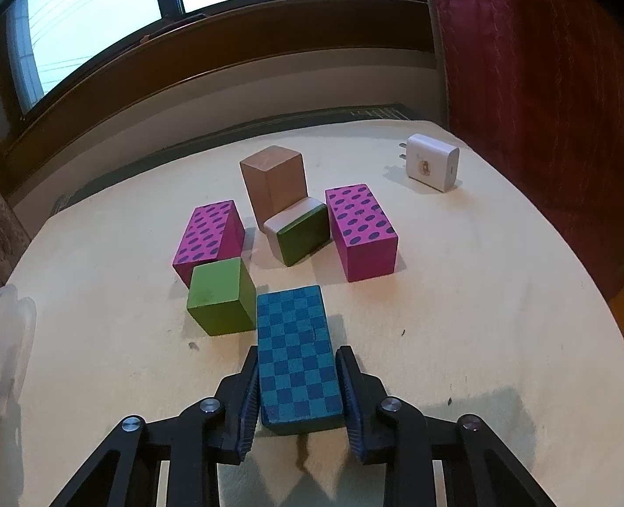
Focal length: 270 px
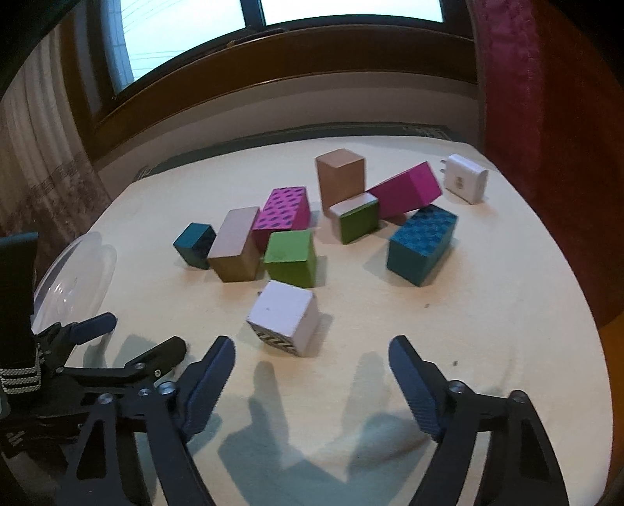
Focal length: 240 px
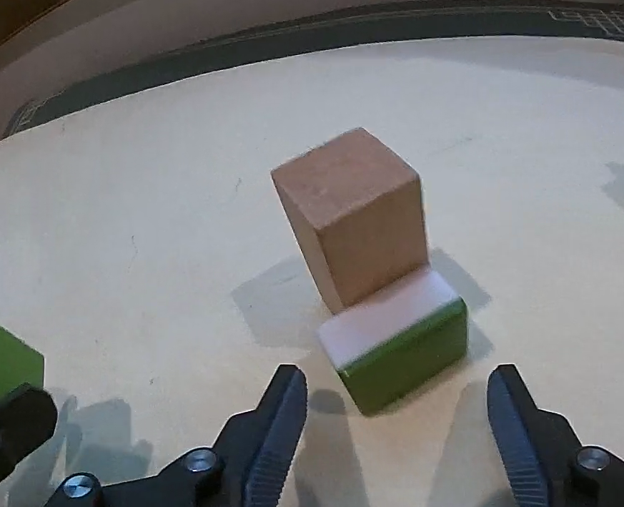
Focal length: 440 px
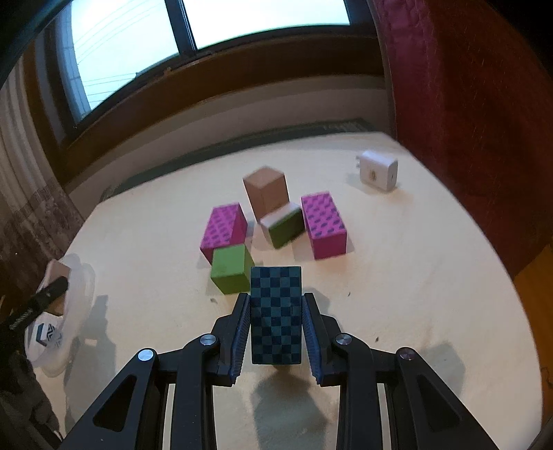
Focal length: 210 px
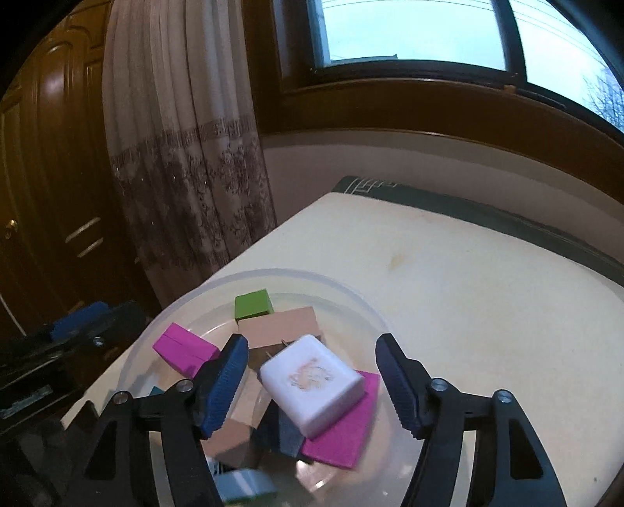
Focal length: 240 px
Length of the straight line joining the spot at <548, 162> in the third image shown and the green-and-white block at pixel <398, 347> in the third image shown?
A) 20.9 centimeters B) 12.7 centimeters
B
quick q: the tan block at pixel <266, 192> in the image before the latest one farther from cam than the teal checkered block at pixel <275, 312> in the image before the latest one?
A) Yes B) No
A
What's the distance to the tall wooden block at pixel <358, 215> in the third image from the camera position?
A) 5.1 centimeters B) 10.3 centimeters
B
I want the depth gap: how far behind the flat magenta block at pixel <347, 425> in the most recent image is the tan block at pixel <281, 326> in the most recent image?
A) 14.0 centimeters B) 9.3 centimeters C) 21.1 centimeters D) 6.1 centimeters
D
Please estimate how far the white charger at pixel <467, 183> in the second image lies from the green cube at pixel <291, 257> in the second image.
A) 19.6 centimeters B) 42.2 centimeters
A
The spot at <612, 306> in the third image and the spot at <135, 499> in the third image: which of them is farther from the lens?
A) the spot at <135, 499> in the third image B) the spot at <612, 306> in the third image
B
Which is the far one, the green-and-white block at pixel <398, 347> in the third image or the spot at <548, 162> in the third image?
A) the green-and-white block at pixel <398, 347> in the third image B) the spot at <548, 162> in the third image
B
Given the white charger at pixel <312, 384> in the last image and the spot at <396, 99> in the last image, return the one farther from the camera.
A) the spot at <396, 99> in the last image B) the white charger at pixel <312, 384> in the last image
A
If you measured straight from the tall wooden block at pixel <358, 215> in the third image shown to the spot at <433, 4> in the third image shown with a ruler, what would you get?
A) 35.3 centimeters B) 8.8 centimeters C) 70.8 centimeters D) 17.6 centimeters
A
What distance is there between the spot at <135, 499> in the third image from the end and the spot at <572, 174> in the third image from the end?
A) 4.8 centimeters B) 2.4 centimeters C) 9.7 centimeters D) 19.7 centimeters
D
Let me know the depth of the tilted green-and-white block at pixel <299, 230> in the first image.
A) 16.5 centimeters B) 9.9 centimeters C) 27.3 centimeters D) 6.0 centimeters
A
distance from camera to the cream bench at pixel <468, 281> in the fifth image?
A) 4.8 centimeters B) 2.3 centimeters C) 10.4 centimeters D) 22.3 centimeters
D
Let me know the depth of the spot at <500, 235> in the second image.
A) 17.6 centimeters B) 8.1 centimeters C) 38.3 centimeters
A
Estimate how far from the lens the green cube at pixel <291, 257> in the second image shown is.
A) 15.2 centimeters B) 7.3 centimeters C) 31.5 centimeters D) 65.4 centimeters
A
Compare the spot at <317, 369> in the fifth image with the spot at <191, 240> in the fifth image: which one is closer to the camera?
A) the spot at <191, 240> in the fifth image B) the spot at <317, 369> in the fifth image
B
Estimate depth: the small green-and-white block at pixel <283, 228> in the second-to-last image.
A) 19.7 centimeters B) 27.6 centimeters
A
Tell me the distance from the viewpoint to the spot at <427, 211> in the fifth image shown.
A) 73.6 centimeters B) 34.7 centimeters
B
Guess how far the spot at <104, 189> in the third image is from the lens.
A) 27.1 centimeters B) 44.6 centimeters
A
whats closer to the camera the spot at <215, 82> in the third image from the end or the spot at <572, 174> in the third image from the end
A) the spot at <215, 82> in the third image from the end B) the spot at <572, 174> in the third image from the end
B
